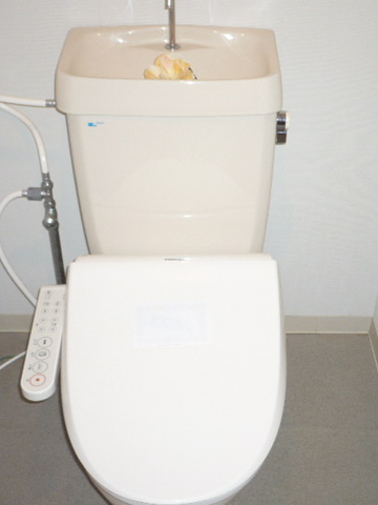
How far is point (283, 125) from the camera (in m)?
1.38
